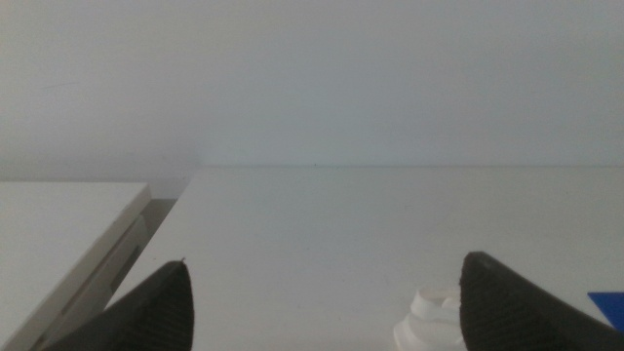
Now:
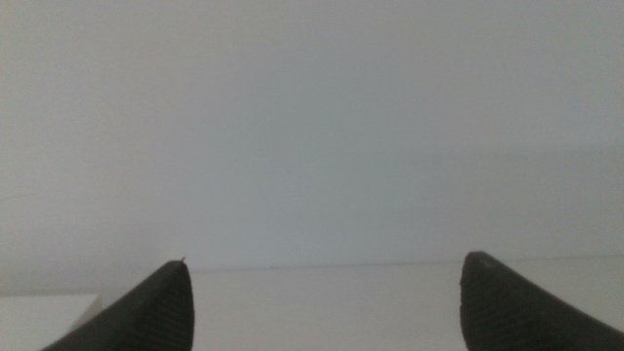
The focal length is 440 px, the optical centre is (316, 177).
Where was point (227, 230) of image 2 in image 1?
[272, 127]
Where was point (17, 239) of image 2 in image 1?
[67, 127]
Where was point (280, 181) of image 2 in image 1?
[327, 76]
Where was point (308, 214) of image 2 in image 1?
[356, 113]
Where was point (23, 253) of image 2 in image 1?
[74, 141]
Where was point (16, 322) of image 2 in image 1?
[70, 205]
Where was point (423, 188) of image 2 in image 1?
[484, 88]
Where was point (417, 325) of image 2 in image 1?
[466, 227]
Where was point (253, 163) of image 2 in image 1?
[299, 55]
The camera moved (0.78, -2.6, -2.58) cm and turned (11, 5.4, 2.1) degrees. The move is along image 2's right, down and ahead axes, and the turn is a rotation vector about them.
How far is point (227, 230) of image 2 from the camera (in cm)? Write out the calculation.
In image 1: (272, 127)
Lens distortion: small
With the camera's turn undone = (272, 127) rotated by (-11, -5.4, -2.1) degrees = (229, 214)
Shift in y = 214 - 230 = -16 px
Pixels from centre = 214 - 177 = 37 px
Depth = (focal length * move down - pixels from centre * move ahead) / shift = (440 * (-2.6) - 37 * (-2.58)) / (-16) = (-1144 - (-95.46)) / (-16) = -1048.54 / (-16) = 65.5 cm
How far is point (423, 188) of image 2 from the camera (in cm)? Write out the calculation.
In image 1: (484, 88)
Lens distortion: small
With the camera's turn undone = (484, 88) rotated by (-11, -5.4, -2.1) degrees = (433, 170)
Shift in y = 170 - 188 = -18 px
Pixels from centre = 170 - 177 = -7 px
Depth = (focal length * move down - pixels from centre * move ahead) / shift = (440 * (-2.6) - (-7) * (-2.58)) / (-18) = (-1144 - 18.06) / (-18) = -1162.06 / (-18) = 64.6 cm
